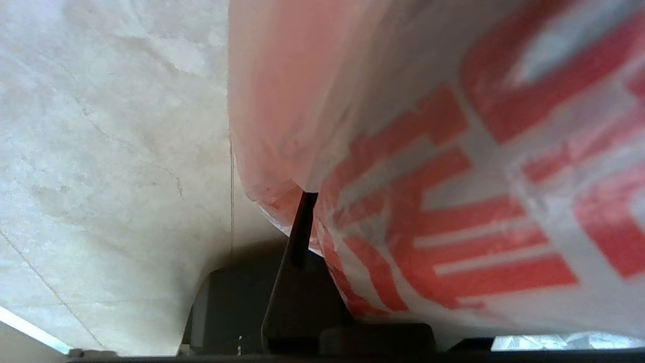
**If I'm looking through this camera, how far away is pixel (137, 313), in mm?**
666

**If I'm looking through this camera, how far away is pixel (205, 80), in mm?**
329

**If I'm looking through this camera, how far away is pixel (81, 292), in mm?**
578

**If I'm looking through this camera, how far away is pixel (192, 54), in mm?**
308

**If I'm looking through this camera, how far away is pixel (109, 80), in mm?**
315

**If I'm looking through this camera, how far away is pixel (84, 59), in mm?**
298

